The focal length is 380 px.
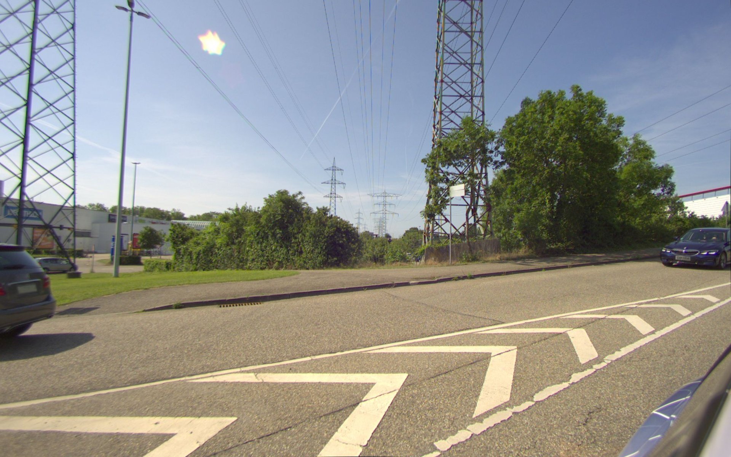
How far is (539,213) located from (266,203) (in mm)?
15290

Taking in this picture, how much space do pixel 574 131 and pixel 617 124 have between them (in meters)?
2.71

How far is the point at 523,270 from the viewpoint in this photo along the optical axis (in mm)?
13311

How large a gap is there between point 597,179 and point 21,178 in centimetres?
3573

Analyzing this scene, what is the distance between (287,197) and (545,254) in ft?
45.8

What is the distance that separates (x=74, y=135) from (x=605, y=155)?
36.7 meters

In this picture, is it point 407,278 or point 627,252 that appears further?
point 627,252

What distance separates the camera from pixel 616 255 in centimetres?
1722

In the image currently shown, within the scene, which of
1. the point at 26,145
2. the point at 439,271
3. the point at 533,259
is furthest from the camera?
the point at 26,145

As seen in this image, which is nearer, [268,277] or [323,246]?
[268,277]

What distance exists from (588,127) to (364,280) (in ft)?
43.1

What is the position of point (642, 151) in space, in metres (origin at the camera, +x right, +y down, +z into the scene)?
(20.06, -5.00, 26.88)

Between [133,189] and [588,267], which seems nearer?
[588,267]

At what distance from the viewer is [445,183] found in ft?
55.6

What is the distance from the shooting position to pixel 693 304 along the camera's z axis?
7.43m

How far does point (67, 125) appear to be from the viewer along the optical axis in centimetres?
3008

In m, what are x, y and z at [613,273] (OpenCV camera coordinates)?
(8.31, 1.56, 12.40)

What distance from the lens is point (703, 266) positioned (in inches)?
554

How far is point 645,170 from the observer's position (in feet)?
85.2

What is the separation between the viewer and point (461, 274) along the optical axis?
1201 centimetres

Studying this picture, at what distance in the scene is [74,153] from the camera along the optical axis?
98.5 ft

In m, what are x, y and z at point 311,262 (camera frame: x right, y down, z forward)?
(-2.63, 1.99, 20.19)

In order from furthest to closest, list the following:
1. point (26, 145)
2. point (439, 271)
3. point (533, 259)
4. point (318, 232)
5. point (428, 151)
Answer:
1. point (26, 145)
2. point (318, 232)
3. point (428, 151)
4. point (533, 259)
5. point (439, 271)
